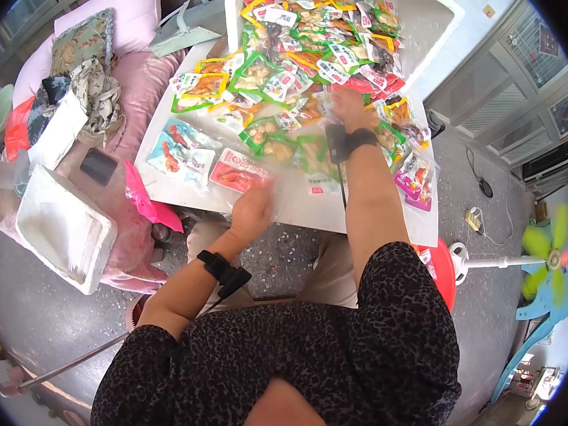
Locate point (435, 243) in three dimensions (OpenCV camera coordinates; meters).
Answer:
(0.411, 0.081, 0.478)

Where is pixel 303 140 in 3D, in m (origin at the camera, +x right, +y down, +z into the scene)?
(0.045, -0.159, 0.460)

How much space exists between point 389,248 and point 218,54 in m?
0.64

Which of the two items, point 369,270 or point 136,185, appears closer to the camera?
point 369,270

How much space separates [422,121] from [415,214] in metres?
0.32

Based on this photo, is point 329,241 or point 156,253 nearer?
point 329,241

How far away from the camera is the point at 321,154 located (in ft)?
1.53

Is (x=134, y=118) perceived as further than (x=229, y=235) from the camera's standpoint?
Yes

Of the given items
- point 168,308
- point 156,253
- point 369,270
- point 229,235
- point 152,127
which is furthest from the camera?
point 156,253

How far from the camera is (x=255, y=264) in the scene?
866 millimetres

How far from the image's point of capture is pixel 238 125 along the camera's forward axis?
449 millimetres

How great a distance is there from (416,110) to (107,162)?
94.5 centimetres

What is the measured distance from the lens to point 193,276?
30.7cm

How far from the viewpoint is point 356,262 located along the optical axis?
274 mm

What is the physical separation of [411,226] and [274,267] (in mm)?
571

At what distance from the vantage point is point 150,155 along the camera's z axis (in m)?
0.42

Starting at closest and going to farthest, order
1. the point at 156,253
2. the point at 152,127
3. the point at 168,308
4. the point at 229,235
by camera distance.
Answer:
the point at 168,308 → the point at 229,235 → the point at 152,127 → the point at 156,253

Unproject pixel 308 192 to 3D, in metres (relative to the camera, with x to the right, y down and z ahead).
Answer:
(0.049, -0.042, 0.437)

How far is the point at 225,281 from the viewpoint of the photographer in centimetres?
37.3

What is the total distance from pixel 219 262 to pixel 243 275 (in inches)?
2.42

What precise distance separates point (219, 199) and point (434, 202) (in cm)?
53.7

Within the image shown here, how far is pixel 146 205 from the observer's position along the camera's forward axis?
405 mm

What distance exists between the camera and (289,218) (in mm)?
436
